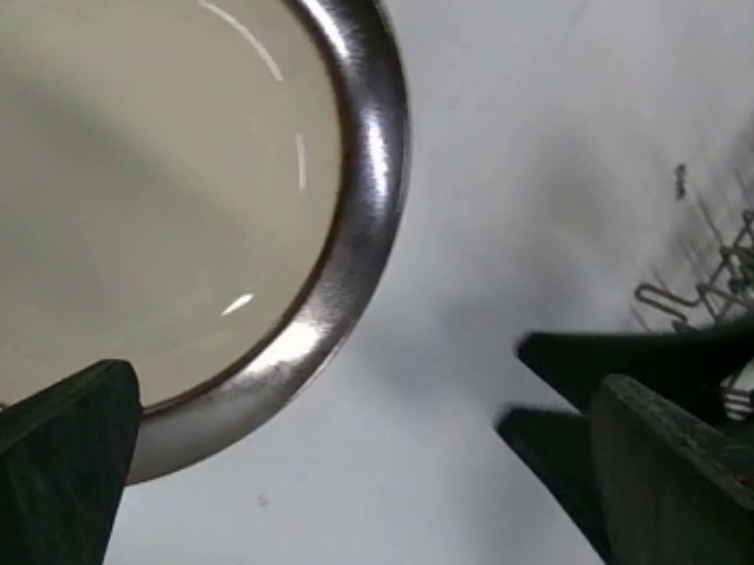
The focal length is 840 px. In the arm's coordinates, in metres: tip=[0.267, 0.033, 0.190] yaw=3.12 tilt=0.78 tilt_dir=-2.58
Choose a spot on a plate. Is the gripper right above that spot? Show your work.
Plate: pixel (77, 164)
Spot straight below the gripper: (22, 136)
Error right in the image ≈ 0.016 m
Error up in the image ≈ -0.013 m
Image right, in the arm's axes = (cos(yaw), sin(yaw)) = (cos(3.12), sin(3.12)) = (-1.000, 0.022)
Image up, in the arm's axes = (-sin(yaw), cos(yaw)) = (-0.022, -1.000)
Move = error right × image right + error up × image up = 0.016 × (-1.000, 0.022) + (-0.013) × (-0.022, -1.000) = (-0.016, 0.013) m
New position = tip + move = (0.267, 0.033) + (-0.016, 0.013) = (0.251, 0.046) m
Distance to move = √((-0.016)² + 0.013²) = 0.021 m
Lined up (within 0.02 m)? 0.021 ≥ 0.02, so no
